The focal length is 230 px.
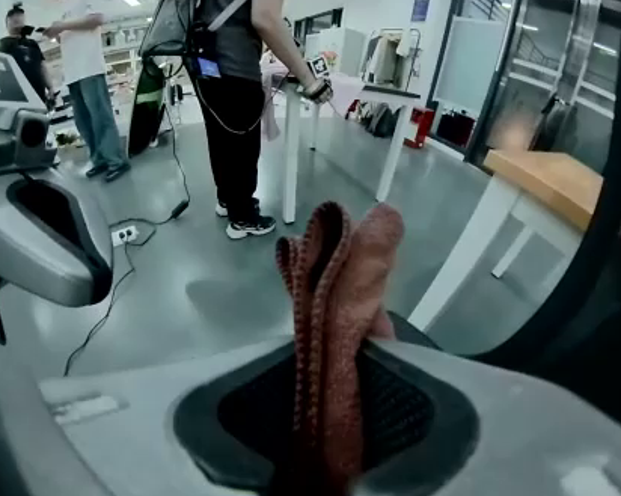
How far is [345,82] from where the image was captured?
0.832 m

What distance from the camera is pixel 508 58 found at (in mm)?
1469

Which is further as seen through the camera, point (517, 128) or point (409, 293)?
point (517, 128)

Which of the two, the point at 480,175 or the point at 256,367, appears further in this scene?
the point at 480,175

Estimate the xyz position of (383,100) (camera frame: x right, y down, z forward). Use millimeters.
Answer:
(351, -722, 942)

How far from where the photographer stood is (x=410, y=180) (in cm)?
185.8

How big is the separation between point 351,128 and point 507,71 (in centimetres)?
212.1

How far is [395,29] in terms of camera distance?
219.2 cm

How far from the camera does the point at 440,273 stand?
42.6 cm

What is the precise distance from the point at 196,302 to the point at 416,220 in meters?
1.333

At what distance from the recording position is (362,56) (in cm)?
301.7

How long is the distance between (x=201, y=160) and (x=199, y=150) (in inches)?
10.82

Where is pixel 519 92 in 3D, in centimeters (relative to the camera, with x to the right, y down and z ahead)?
(227.4, -166.2, 155.2)

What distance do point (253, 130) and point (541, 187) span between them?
94.4 cm

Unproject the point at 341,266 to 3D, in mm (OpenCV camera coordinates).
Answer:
(12, 7, 92)

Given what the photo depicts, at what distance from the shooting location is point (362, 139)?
101.07 inches

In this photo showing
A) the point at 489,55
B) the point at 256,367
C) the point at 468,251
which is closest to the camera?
the point at 256,367

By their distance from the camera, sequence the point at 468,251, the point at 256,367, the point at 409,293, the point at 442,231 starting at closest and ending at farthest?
the point at 256,367 < the point at 468,251 < the point at 409,293 < the point at 442,231

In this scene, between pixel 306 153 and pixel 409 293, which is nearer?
pixel 409 293

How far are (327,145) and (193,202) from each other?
5.036 feet

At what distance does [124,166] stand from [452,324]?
101.09 inches

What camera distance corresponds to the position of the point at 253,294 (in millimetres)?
941

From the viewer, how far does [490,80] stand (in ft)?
5.845
